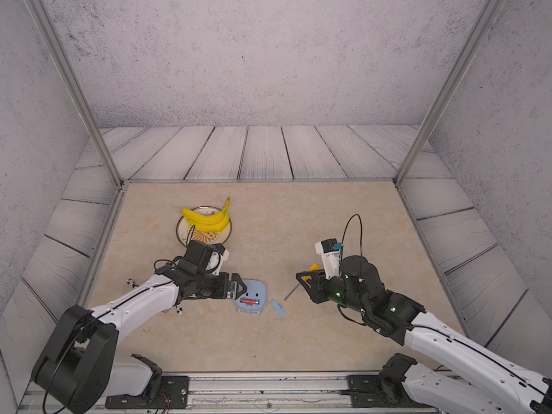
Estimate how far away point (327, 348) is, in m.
0.818
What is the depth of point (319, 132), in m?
1.101
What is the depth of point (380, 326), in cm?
55.9
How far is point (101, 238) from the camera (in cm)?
111.5
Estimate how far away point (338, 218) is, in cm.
111.7
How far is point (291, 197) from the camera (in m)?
1.180
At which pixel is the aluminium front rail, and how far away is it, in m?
(329, 395), 0.750 m
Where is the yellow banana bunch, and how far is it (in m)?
(212, 223), 1.041 m
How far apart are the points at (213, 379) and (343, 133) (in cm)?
91.8
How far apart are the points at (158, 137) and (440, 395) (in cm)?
107.7
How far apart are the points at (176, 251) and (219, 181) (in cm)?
36.8
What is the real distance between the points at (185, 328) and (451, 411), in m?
0.631
